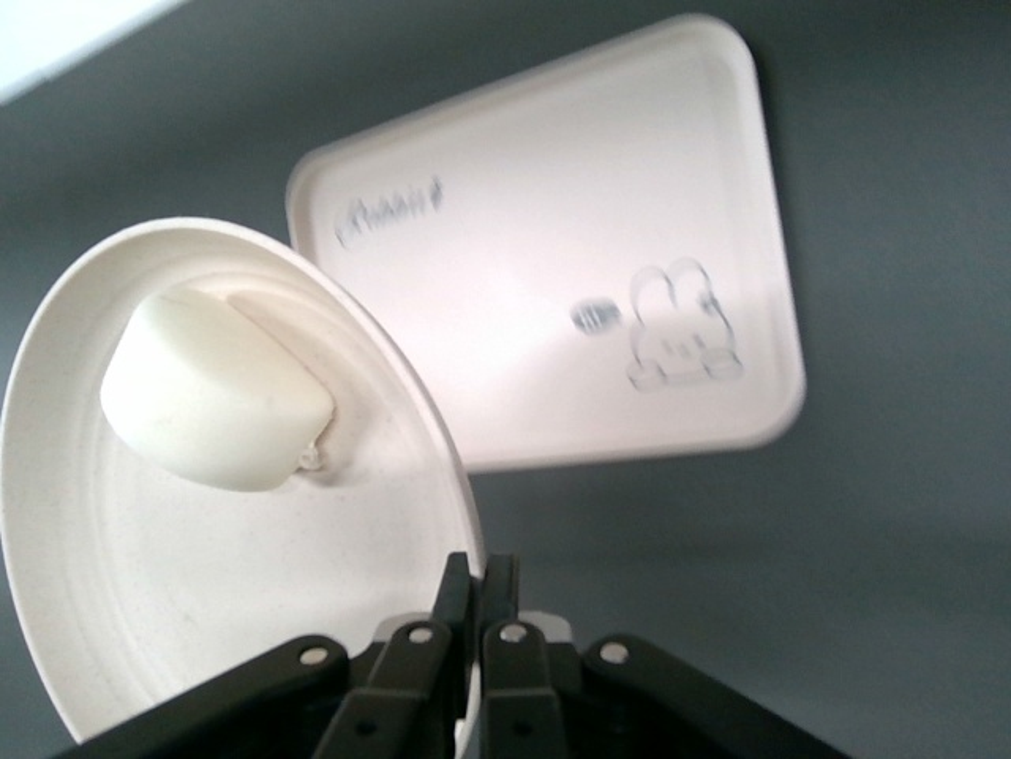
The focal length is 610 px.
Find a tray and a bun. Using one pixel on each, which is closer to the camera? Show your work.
Tray: at (537, 299), depth ≈ 35.9 cm
Bun: at (214, 408), depth ≈ 16.7 cm
Depths: 16.7 < 35.9
Closer: bun
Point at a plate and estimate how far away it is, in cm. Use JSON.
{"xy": [144, 633], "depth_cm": 21.9}
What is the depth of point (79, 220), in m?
0.514
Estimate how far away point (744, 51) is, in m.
0.304
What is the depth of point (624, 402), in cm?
34.3
